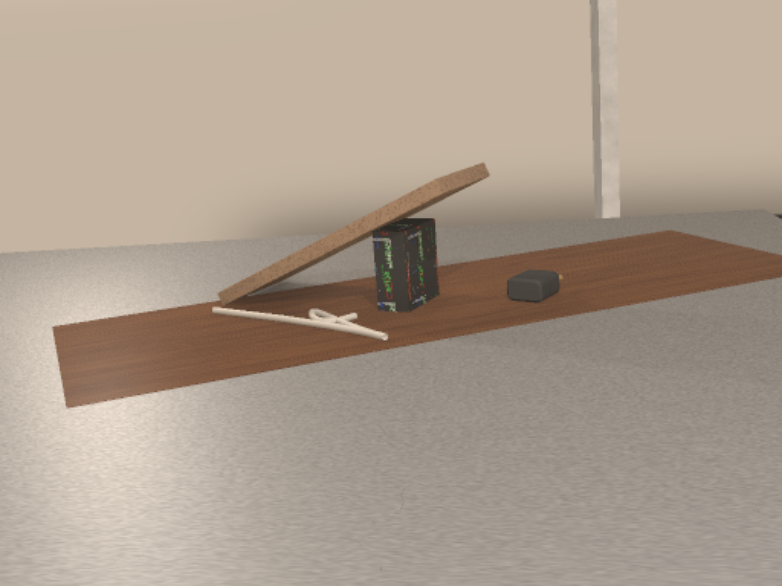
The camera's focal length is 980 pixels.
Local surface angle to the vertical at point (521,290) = 0°
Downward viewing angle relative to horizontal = 14°
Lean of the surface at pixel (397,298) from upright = 0°
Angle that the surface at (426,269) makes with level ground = 90°
